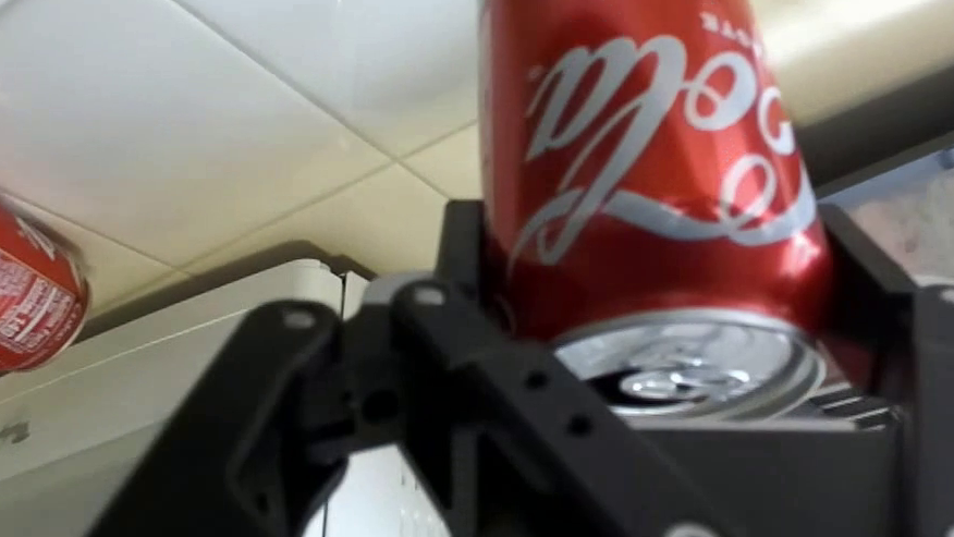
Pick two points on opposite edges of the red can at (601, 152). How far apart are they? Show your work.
Actual size ~ 5.7 cm
Edge pixels: (481, 177), (786, 116)
Size in pixels = sqrt((786 - 481)**2 + (177 - 116)**2) = 311 px
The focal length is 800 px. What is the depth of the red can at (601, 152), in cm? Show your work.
Depth = focal length * actual size / size in pixels = 800 * 5.7 / 311 = 14.7 cm
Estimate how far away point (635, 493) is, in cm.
7.4
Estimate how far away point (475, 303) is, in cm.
12.3
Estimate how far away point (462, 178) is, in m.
0.371
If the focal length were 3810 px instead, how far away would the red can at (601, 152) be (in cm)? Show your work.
Depth = focal length * actual size / size in pixels = 3810 * 5.7 / 311 = 69.8 cm
